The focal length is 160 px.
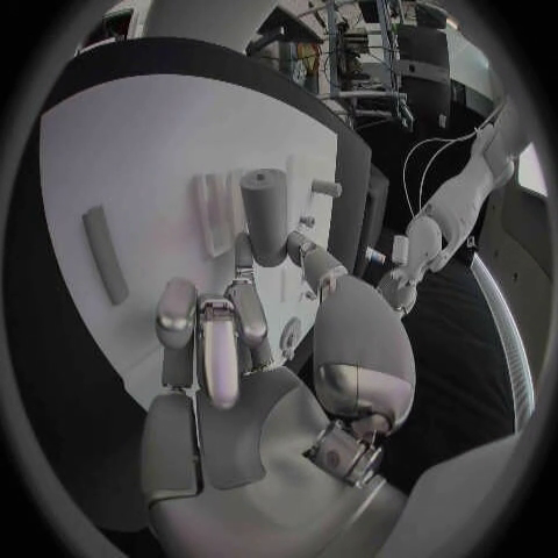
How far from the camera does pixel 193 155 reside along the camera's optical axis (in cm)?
9.3

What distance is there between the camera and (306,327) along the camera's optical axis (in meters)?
0.38

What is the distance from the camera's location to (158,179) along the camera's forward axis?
0.08 metres

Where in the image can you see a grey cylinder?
[265, 215]

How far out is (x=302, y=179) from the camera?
192 millimetres

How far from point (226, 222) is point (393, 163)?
3274 mm

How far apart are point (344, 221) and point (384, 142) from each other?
2.96 m

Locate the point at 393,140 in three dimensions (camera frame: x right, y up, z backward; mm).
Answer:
(2043, 1906, -1811)

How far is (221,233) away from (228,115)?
83mm

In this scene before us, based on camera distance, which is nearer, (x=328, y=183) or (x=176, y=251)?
(x=176, y=251)

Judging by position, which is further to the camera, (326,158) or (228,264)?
(326,158)

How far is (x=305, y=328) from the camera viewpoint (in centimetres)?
37.4

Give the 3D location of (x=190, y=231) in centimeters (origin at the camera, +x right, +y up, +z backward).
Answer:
(-6.7, 3.0, -11.1)

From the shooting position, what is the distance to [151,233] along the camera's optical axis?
0.09 meters

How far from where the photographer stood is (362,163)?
404 mm

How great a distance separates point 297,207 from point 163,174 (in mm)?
158

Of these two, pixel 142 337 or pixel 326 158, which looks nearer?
pixel 142 337

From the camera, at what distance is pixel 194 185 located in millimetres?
102
